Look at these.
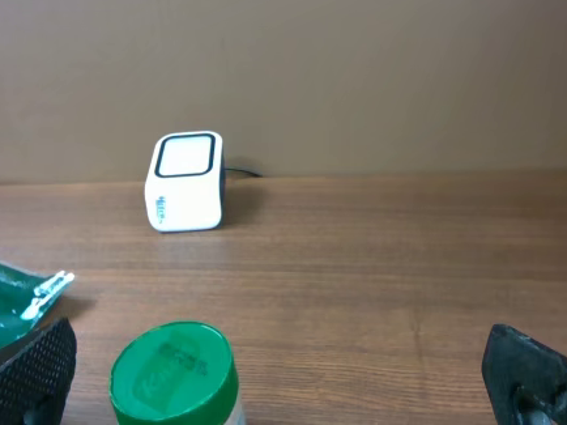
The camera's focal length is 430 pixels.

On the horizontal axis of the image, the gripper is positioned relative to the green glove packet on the right.
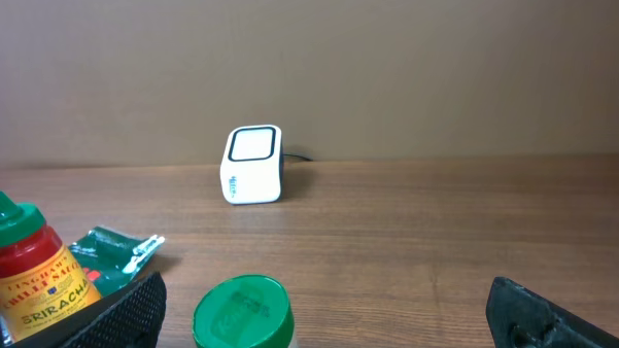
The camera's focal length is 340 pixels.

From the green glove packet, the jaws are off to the right as seen in the photo.
